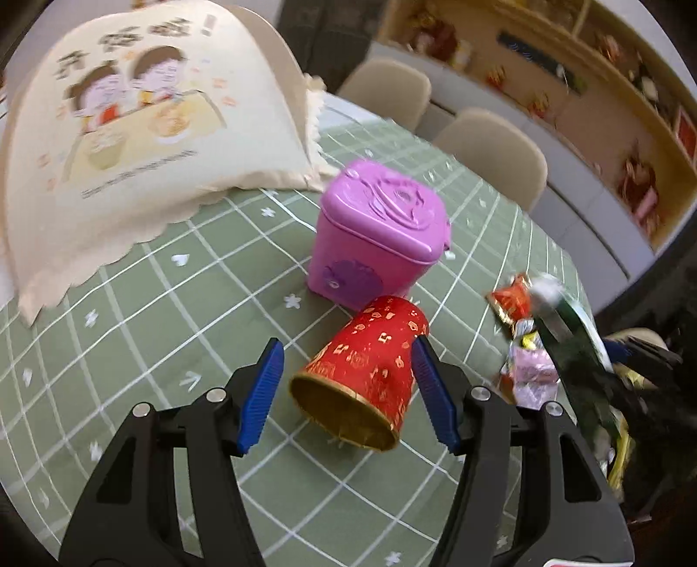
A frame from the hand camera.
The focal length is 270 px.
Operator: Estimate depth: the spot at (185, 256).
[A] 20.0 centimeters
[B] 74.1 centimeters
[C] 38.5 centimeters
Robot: A
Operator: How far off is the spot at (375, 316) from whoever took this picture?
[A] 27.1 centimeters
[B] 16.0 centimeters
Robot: B
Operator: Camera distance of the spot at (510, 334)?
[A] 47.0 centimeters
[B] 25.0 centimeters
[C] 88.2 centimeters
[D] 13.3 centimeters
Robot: B
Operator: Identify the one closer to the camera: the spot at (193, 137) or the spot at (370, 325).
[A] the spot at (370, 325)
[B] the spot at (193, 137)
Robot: A
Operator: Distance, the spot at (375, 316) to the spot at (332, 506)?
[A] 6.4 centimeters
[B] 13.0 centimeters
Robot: B
